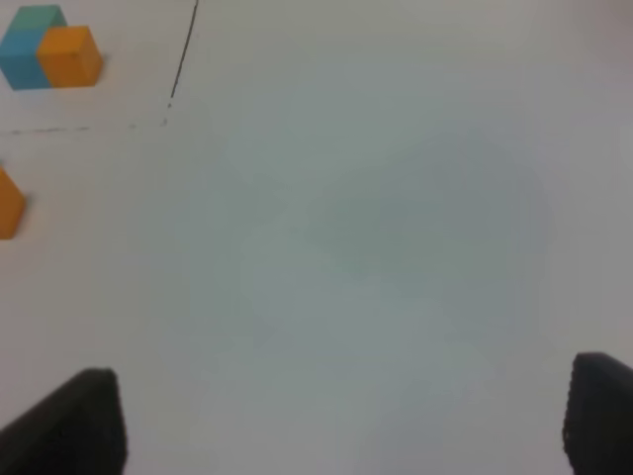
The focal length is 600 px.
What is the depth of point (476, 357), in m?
0.383
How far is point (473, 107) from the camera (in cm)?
53.7
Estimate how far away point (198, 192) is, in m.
0.479
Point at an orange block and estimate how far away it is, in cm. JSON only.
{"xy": [69, 56], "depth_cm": 53.9}
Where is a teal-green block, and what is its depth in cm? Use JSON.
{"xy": [41, 17], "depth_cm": 57.3}
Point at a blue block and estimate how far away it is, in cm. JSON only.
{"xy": [21, 66], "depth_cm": 54.5}
